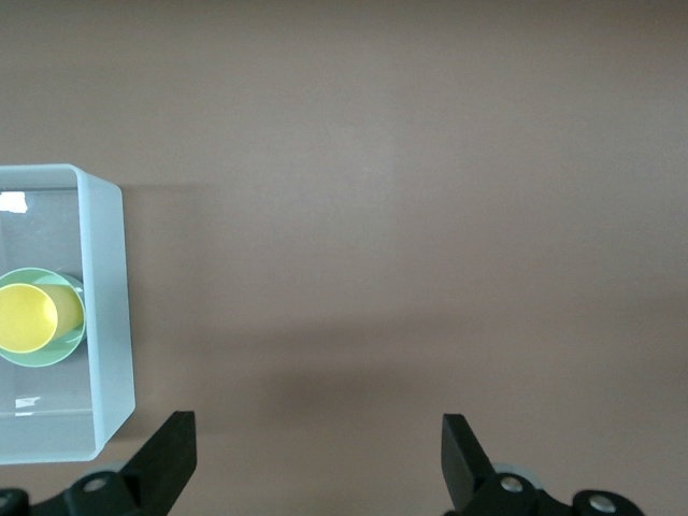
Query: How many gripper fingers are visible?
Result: Two
Query: Find the depth of the bowl at (68, 346). Give it in cm. A rough figure will do. Just the number.
Result: 50
Query: I want to know how far the cup at (27, 318) is from the camera. Give it in cm. A rough figure will do. Just the number.
Result: 47
Query: Give me the range from the camera to point (641, 242). Give it in cm. A rough figure will do. Just the number.
Result: 56
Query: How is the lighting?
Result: The lighting is soft and somewhat dim, with faint shadows on the surface.
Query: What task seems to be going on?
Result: The robot seems to be collecting or sorting dishes using a bin.
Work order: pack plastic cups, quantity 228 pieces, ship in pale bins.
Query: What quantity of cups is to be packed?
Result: 228 pieces
Query: From the bowl at (68, 346), how far is the cup at (27, 318)? Give it in cm. A rough figure will do. Just the number.
Result: 6
